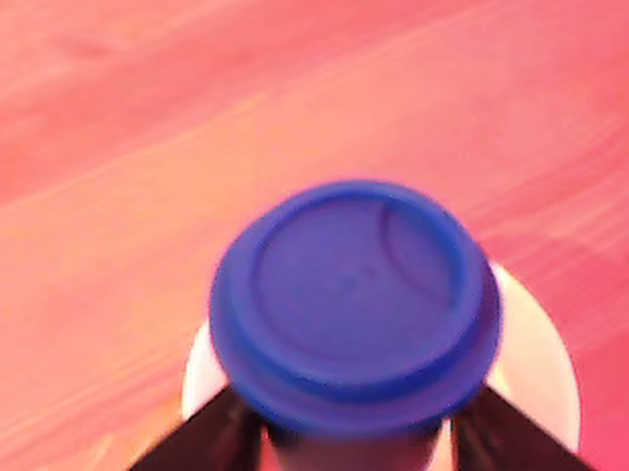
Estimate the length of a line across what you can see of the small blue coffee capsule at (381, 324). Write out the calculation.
Actual size ~ 2.9 cm
Edges: (249, 405), (485, 262)
Size in the image = sqrt((485 - 249)**2 + (405 - 262)**2) = 276 px
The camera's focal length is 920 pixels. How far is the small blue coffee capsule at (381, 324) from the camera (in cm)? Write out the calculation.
Distance from the camera = focal length * actual size / size in the image = 920 * 2.9 / 276 = 9.7 cm
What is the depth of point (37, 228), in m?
0.30
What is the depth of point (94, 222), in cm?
30.6
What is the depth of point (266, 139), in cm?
32.4
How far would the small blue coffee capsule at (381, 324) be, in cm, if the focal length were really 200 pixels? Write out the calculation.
Distance from the camera = focal length * actual size / size in the image = 200 * 2.9 / 276 = 2.1 cm
